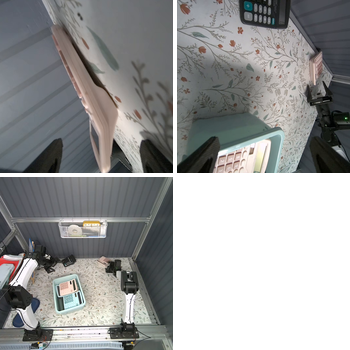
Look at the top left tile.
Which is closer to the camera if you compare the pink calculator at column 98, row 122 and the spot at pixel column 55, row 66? The pink calculator at column 98, row 122 is nearer the lens.
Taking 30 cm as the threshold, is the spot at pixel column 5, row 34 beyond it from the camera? No.
